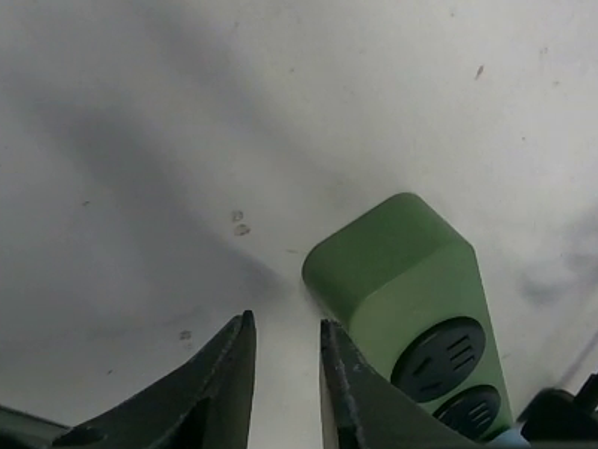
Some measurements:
I need to know: is pixel (130,322) nearer the camera than pixel (109,134) is? (yes/no)
No.
I need to know: is pixel (591,163) nearer the camera than pixel (342,137) is? (yes/no)
No.
Give me the depth of pixel (281,263). Answer in centimetres.
Around 17.7 centimeters.
Depth of pixel (155,202) from the viewer (centimetres)?
Around 14.9 centimeters.
How far does pixel (296,100) lie from the point of view of this shot (centimetres)?
Around 15.1 centimeters.
For the log: distance between pixel (342,137) and pixel (130,322) (centimetres)?
Around 7.9 centimeters.
